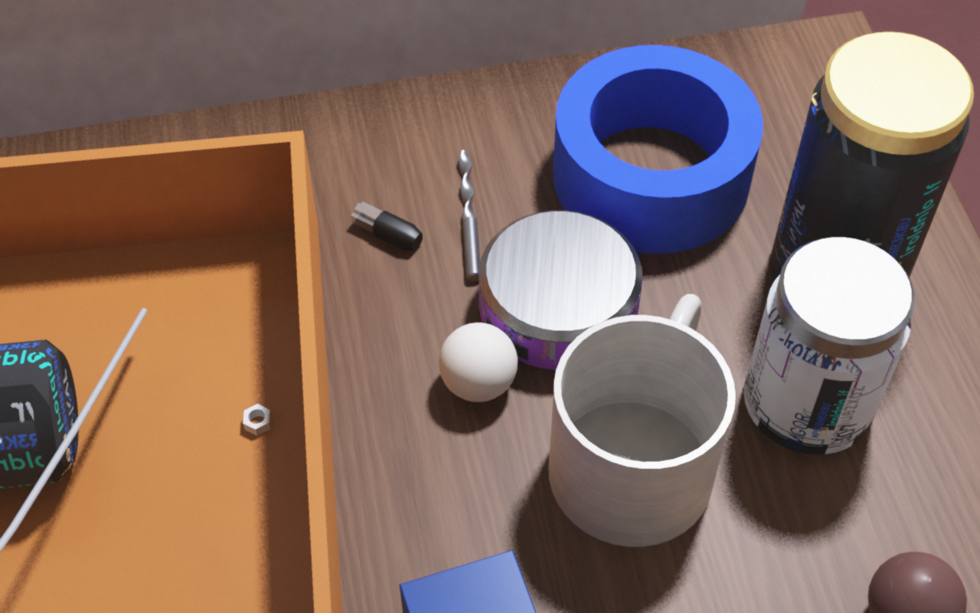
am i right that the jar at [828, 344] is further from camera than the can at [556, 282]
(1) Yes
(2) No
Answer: 2
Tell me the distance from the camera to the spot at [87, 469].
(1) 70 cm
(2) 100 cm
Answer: 1
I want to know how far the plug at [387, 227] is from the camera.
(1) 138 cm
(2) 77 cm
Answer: 2
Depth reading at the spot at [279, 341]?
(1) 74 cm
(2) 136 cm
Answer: 1
